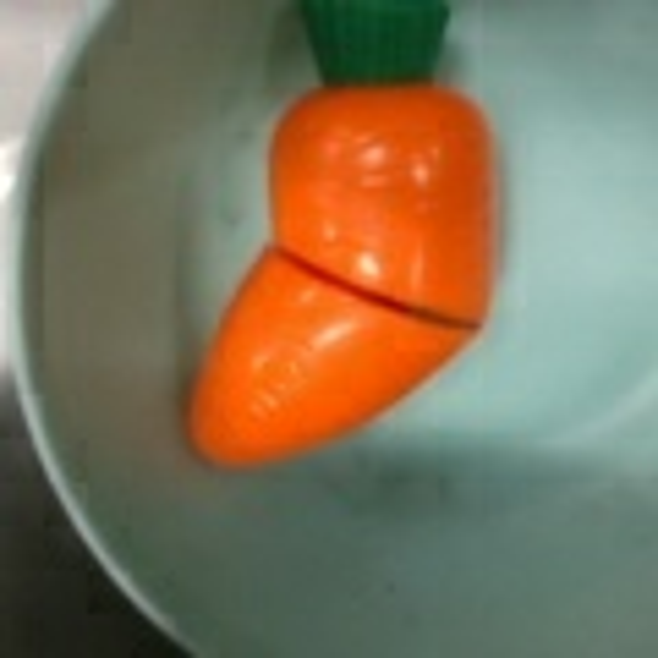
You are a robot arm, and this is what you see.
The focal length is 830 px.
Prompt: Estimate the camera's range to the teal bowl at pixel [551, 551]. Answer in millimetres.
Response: ~151 mm

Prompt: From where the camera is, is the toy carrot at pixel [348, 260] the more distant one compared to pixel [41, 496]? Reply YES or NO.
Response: NO

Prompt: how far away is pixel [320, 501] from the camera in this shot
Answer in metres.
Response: ~0.154 m

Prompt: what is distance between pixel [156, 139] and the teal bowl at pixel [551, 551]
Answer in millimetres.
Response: ~98 mm

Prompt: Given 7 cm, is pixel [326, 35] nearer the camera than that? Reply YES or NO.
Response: NO

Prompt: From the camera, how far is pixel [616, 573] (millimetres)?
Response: ~145 mm

